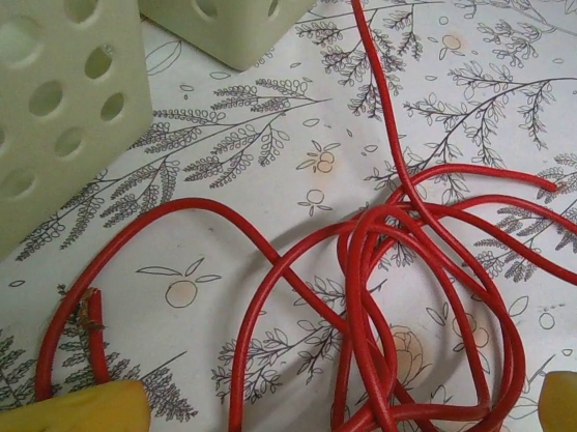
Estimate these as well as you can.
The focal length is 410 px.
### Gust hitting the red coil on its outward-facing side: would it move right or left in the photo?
left

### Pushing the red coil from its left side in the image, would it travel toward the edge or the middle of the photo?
the edge

